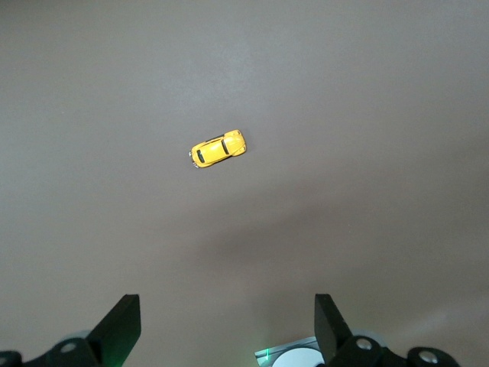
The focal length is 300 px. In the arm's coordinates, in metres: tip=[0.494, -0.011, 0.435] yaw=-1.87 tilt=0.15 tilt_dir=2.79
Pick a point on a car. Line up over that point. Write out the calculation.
Car: at (218, 148)
Spot straight below the gripper: (243, 164)
Gap right in the image ≈ -0.046 m
Gap up in the image ≈ 0.037 m
Image right, in the arm's axes = (cos(yaw), sin(yaw)) = (cos(-1.87), sin(-1.87)) = (-0.295, -0.956)
Image up, in the arm's axes = (-sin(yaw), cos(yaw)) = (0.956, -0.295)
Move = gap right · image right + gap up · image up = -0.046 · (-0.295, -0.956) + 0.037 · (0.956, -0.295) = (0.049, 0.033) m
Target = tip + move = (0.494, -0.011) + (0.049, 0.033) = (0.543, 0.022) m
Distance to move = √(0.049² + 0.033²) = 0.059 m
Lined up before moving (within 0.02 m)? 0.059 ≥ 0.02, so no
